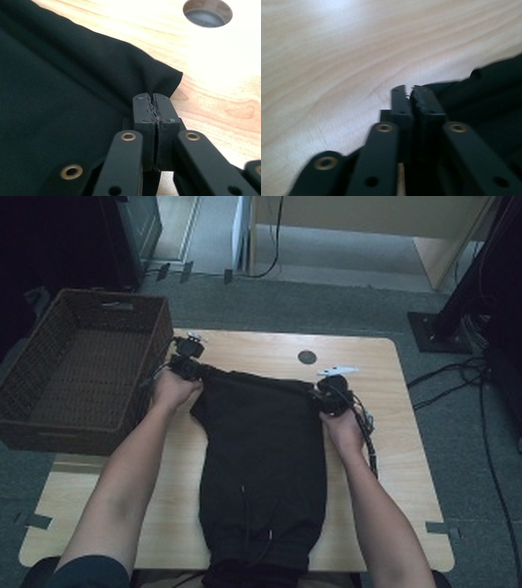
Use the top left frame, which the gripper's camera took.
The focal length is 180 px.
What's the depth to the spot at pixel (207, 144), in meters? Reply in plain English. -> The spot at pixel (207, 144) lies at roughly 0.063 m from the camera.
Could you check which is nearer to the camera, the cloth at pixel (24, 82) or the spot at pixel (41, 33)? Reply in plain English. -> From the camera's viewpoint, the closer of the cloth at pixel (24, 82) and the spot at pixel (41, 33) is the cloth at pixel (24, 82).
Quick one: depth of the spot at pixel (63, 153), in meters? Reply in plain English. -> The spot at pixel (63, 153) sits 0.098 m from the camera.
Is it the case that the spot at pixel (192, 53) lies farther from the camera than the spot at pixel (50, 150)? Write 1 for yes and 0 for no. -> 1
Measure the straight-line distance from the spot at pixel (254, 65) to the cloth at pixel (24, 82). Answer in meters. Reply in plain English. -> distance from the spot at pixel (254, 65) to the cloth at pixel (24, 82) is roughly 0.184 m
How far off is the spot at pixel (254, 65) from whoever took this picture, in meters? Reply in plain English. -> The distance from the camera to the spot at pixel (254, 65) is 0.147 m.
Using depth, how far is the spot at pixel (63, 153) from the spot at pixel (207, 144), in meters? Reply in plain English. -> The distance separating the spot at pixel (63, 153) and the spot at pixel (207, 144) is roughly 0.075 m.
Distance between the spot at pixel (192, 53) and the spot at pixel (41, 33) please
Answer in meters. Reply in plain English. -> From the spot at pixel (192, 53) to the spot at pixel (41, 33) it is 0.135 m.
